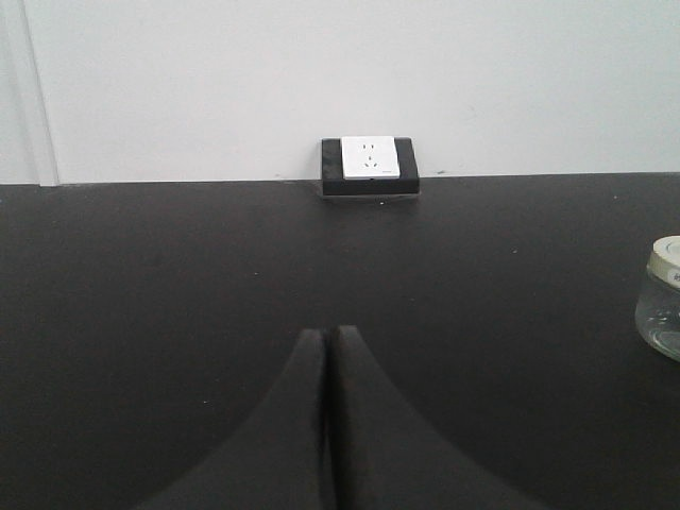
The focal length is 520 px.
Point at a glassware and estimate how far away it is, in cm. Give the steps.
Position in the image: (661, 308)
Edges: (657, 239), (657, 351)
Apparent size = 351 − 239 = 112 px
Actual size ≈ 8.6 cm
Distance from the camera = focal length × actual size ÷ apparent size = 520 × 8.6 ÷ 112 = 39.9 cm
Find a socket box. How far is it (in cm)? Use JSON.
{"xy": [371, 162], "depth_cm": 79.2}
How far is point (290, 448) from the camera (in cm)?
7.1
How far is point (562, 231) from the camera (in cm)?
65.4
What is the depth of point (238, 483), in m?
0.062
